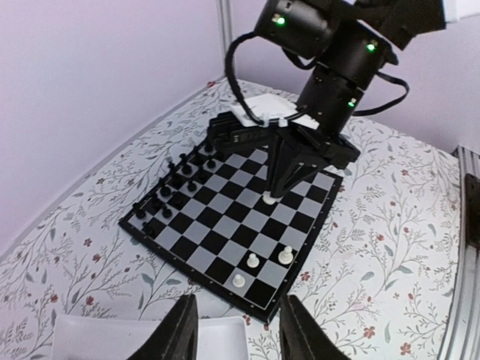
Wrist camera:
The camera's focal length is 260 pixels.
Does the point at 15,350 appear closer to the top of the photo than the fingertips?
no
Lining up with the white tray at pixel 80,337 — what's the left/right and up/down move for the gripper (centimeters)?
22.6 cm to the left, then 23.7 cm down
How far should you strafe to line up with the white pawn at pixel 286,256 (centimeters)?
6.3 cm to the right
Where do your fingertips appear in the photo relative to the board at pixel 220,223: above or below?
below
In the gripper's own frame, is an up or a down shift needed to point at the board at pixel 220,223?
down
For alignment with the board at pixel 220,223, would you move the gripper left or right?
left
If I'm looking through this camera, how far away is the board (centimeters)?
38.1 cm
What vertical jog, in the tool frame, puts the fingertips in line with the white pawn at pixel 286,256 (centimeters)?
15.0 cm down
